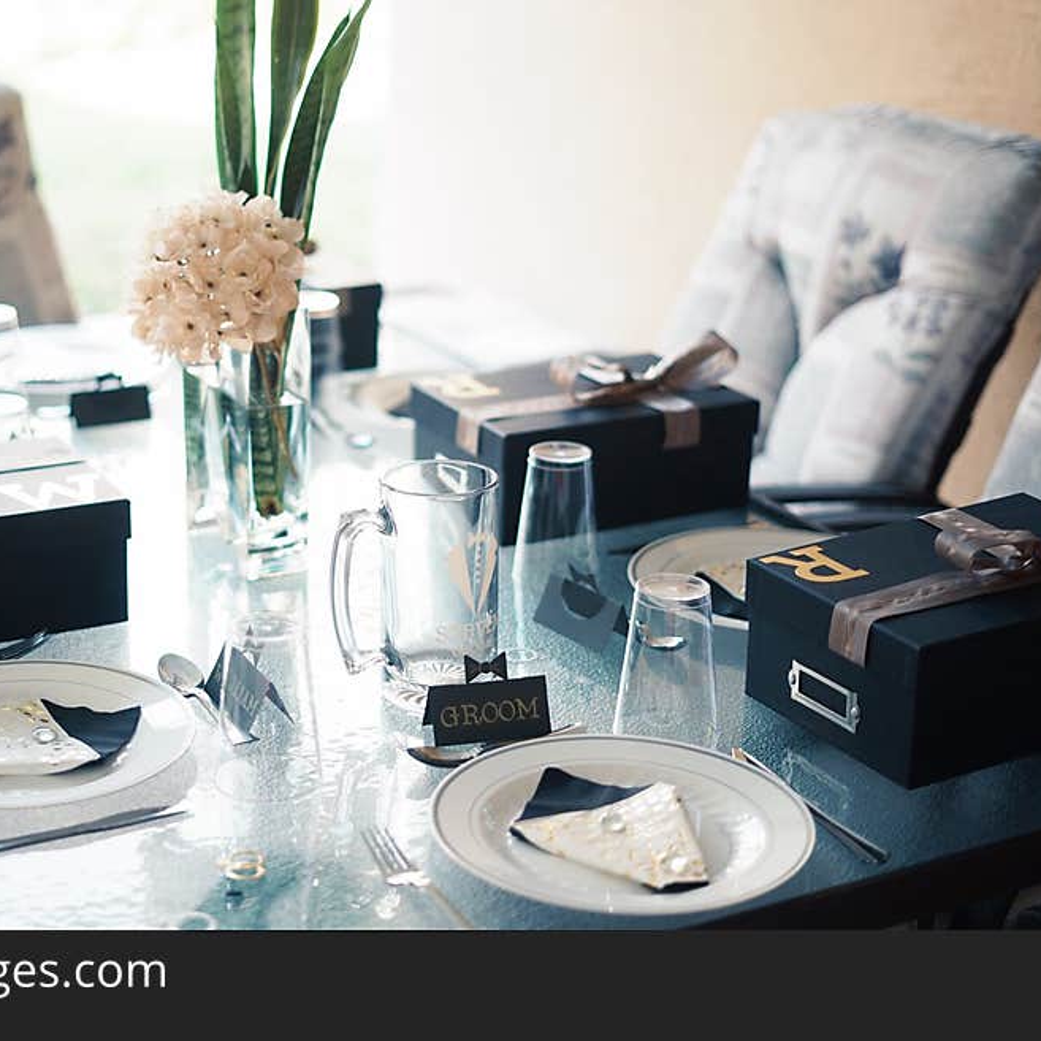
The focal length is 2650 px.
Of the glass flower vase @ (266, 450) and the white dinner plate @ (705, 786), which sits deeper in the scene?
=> glass flower vase
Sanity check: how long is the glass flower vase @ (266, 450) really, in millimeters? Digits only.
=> 221
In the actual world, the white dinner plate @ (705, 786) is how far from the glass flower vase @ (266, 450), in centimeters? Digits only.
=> 54.5
